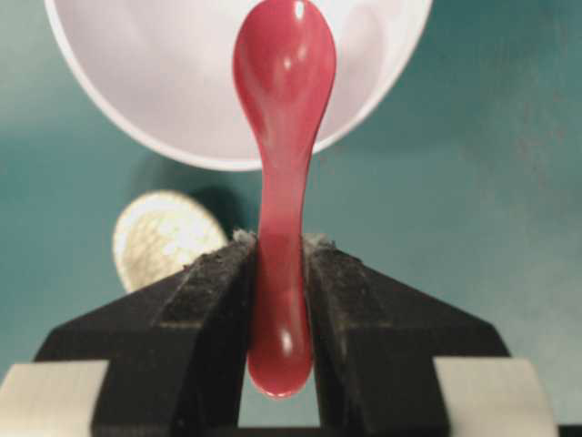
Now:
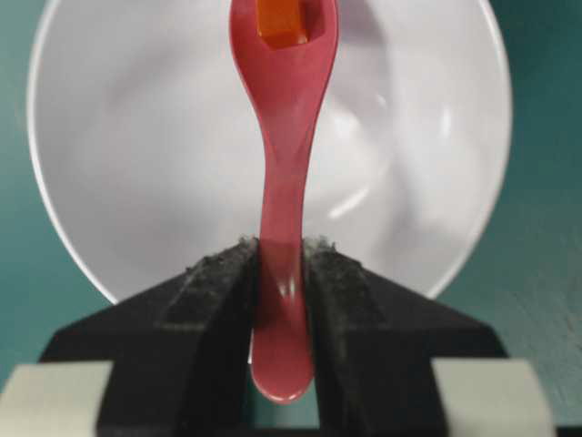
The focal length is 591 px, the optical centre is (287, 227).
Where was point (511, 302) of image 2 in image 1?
[470, 140]
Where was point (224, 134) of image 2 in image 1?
out of view
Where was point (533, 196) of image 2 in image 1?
[490, 39]
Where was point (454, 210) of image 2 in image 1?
[406, 31]
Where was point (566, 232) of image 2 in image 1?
[519, 72]
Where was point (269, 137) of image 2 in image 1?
moved
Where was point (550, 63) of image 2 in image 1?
out of view
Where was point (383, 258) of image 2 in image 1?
[349, 85]
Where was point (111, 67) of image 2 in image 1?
out of view
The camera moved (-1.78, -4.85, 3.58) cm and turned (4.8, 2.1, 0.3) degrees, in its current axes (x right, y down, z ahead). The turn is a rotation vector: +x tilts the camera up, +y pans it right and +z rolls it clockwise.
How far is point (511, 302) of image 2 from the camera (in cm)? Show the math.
In image 1: (470, 140)
Lens distortion: small
Without the rotation = (470, 140) rotated by (-4.8, -2.1, -0.3) degrees = (445, 190)
Disparity in y = 190 - 302 = -112 px
Pixels from centre = 190 - 227 = -37 px
Depth = (focal length * move down - pixels from centre * move ahead) / disparity = (591 * (-4.85) - (-37) * 3.58) / (-112) = (-2866.35 - (-132.46)) / (-112) = -2733.89 / (-112) = 24.4 cm
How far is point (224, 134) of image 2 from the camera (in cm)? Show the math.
In image 1: out of view, so can't triangulate
Depth: about 23.5 cm
